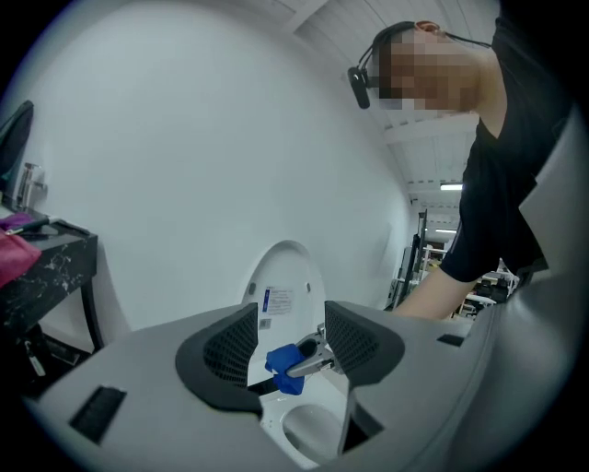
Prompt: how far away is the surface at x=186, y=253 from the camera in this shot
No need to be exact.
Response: ~35 cm

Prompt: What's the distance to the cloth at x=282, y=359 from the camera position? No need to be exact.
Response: ~26 cm

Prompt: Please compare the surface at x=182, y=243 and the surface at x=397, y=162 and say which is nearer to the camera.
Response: the surface at x=182, y=243

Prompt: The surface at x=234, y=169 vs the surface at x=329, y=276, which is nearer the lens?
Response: the surface at x=234, y=169

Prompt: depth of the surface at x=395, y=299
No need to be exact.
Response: ~219 cm

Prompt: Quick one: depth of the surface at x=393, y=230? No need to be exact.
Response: ~162 cm

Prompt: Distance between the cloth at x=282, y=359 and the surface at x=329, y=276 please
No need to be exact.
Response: ~58 cm

